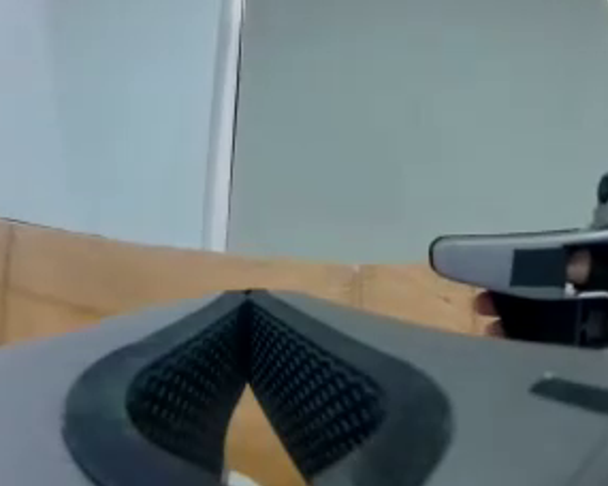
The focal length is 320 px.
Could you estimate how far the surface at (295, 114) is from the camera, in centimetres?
It's roughly 106.1 centimetres from the lens.
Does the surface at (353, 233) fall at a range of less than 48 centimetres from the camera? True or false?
False.
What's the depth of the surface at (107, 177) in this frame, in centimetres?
Estimated at 96.2 centimetres.
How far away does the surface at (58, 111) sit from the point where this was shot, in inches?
Maybe 37.7 inches.
